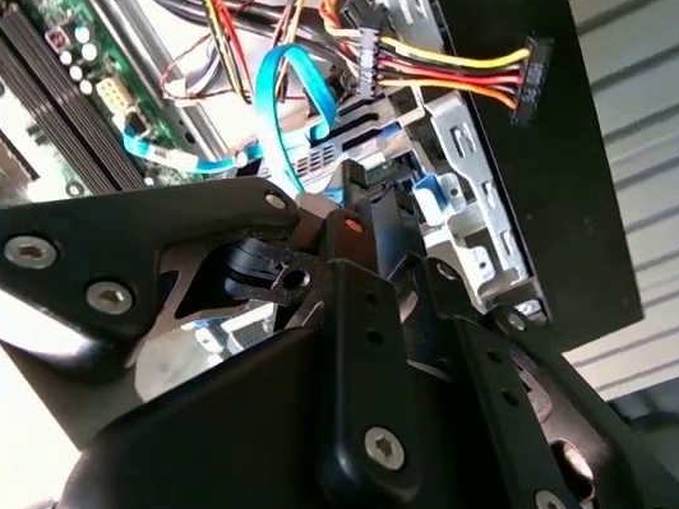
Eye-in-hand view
Pixel [358, 236] is how far from the camera? Answer: 12.1cm
Which has the larger distance to the camera, pixel [243, 471] or pixel [567, 232]? Answer: pixel [567, 232]
Of the two, pixel [429, 203] and pixel [368, 458], which one is farther back? Answer: pixel [429, 203]
Say which is nearer to the lens: pixel [632, 438] or pixel [449, 146]. Answer: pixel [632, 438]
How far would I have to move to get from pixel [449, 146] to pixel [567, 232] in a straight line? Answer: 5.5cm
Based on this photo, what's the distance between pixel [368, 458] and pixel [243, 471]? Answer: 1.5cm
